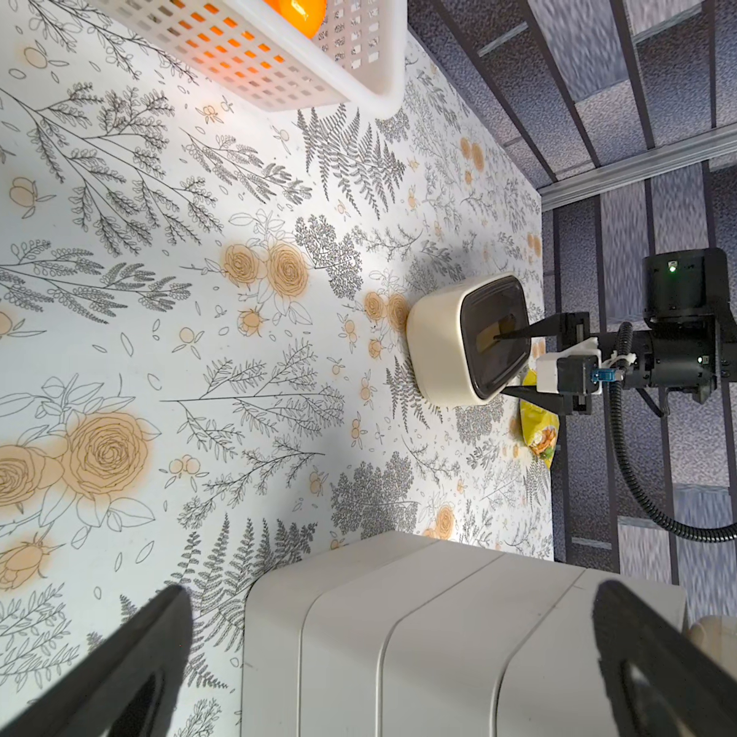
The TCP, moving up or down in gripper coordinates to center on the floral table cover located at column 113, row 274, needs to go 1.0 in up.
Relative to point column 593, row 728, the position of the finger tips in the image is higher.
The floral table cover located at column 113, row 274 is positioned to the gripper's left.
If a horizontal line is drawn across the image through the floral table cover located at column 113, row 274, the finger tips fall below it.
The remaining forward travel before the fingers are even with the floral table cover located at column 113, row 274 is 6.5 in.
